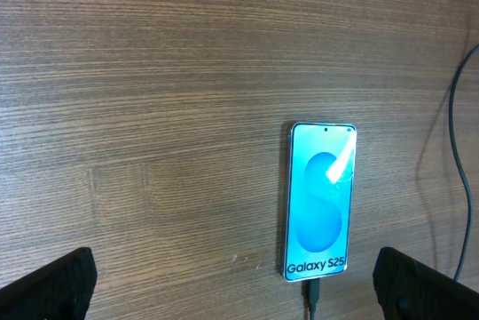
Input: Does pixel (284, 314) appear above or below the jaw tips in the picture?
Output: Below
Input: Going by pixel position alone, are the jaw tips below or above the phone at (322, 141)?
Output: Below
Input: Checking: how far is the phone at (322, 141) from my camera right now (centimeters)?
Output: Roughly 25.9 centimetres
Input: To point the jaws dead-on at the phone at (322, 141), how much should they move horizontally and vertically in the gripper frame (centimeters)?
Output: Right by 7.7 centimetres, down by 2.6 centimetres
